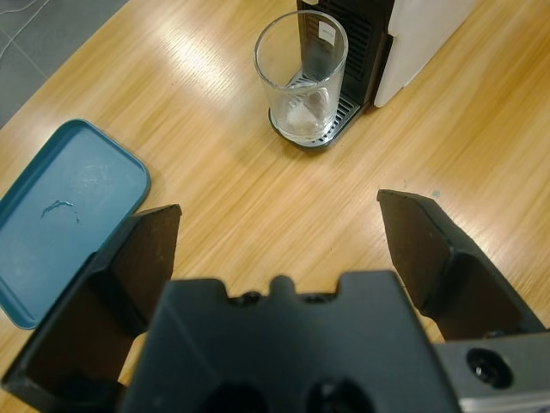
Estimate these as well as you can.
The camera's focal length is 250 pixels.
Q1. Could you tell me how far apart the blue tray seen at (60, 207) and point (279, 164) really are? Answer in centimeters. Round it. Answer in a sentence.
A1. The vector from the blue tray seen at (60, 207) to point (279, 164) has a length of 28 centimeters.

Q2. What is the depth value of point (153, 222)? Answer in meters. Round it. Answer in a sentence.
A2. Measured from the camera, point (153, 222) is 0.10 meters away.

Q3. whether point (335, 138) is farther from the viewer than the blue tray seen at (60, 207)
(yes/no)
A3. no

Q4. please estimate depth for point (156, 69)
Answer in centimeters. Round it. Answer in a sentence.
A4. From the viewpoint of this photo, point (156, 69) is 35 centimeters away.

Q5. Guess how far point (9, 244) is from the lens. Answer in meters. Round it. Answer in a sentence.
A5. Along the camera's viewing axis, point (9, 244) is 0.32 meters out.

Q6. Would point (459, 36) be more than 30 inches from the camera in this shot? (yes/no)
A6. no

